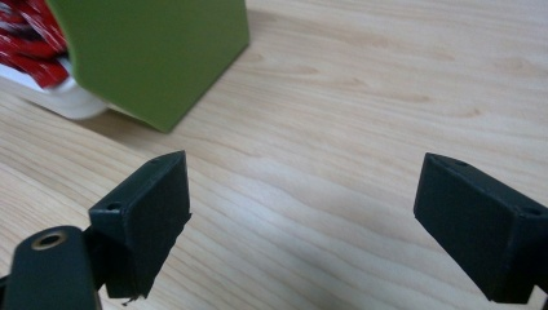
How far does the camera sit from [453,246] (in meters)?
0.079

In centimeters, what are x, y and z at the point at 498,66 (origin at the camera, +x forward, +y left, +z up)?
(21.8, -17.7, 7.0)

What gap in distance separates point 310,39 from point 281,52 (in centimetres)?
3.3

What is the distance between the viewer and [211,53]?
20.5 cm

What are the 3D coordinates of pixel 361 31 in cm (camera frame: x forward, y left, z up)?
(25.9, -8.2, 11.5)

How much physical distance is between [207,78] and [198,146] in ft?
0.189

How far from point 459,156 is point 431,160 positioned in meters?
0.102

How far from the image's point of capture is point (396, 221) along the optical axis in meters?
0.146

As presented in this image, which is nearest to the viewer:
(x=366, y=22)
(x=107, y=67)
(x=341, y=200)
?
(x=107, y=67)

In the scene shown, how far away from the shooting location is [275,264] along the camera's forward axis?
13.7 cm

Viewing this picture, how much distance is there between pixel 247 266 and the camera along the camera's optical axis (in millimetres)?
137

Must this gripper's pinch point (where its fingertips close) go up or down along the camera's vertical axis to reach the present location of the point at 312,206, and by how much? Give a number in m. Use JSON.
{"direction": "down", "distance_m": 0.019}

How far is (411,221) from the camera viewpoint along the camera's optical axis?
146 millimetres

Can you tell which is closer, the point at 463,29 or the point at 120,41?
the point at 120,41

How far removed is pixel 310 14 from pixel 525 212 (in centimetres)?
27.2

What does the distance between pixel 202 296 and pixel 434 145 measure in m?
0.159

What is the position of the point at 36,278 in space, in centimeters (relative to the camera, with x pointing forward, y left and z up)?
(4.9, 4.2, -2.2)

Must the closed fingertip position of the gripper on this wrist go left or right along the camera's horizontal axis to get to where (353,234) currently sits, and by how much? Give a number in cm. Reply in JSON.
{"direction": "right", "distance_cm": 3.2}

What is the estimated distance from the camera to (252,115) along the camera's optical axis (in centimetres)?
19.9

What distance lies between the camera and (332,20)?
0.903ft

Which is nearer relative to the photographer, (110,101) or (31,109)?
(110,101)

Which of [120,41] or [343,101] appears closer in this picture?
[120,41]

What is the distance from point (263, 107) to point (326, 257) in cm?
11.3

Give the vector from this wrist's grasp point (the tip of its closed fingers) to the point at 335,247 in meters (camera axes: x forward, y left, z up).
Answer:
(0.028, -0.022, -0.038)

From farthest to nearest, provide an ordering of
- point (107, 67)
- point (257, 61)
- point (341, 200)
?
point (257, 61), point (341, 200), point (107, 67)

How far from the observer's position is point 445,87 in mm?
207

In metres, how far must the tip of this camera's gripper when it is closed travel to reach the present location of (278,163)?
0.061
